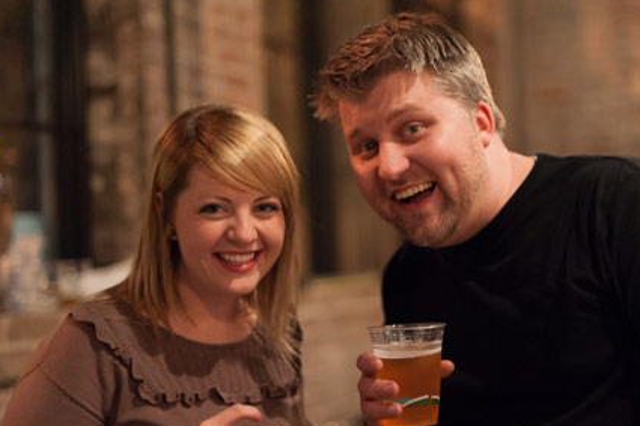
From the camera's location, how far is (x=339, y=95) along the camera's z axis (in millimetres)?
1662

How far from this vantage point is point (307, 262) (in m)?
5.07

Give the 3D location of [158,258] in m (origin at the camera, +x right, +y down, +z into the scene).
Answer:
(-0.32, 0.09, 1.82)

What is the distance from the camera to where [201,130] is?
5.90 ft

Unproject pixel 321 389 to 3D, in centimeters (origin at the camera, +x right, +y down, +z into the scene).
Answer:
(1, 89, 455)

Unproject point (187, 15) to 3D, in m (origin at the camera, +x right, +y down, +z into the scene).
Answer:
(-0.52, -0.78, 3.63)

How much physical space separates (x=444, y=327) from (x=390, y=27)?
572 millimetres

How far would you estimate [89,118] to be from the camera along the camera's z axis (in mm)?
3544

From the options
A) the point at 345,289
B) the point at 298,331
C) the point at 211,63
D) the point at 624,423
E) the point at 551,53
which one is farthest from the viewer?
the point at 551,53

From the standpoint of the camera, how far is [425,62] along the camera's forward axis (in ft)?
5.28

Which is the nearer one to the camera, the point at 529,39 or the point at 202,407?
the point at 202,407

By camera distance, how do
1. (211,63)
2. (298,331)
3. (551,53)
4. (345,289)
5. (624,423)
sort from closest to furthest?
1. (624,423)
2. (298,331)
3. (211,63)
4. (345,289)
5. (551,53)

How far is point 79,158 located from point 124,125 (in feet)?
0.72

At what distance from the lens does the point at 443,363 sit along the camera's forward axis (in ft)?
5.32

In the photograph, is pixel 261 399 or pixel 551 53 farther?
pixel 551 53

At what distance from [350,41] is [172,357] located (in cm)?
69

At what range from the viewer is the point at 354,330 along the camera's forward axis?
502cm

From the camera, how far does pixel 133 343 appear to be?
173 centimetres

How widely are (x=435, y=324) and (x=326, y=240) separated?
3603 millimetres

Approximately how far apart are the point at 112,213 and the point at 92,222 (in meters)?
0.09

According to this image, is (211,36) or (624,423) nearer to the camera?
(624,423)

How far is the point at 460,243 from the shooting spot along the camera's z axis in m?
1.73

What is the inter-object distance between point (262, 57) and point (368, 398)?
3.35 m
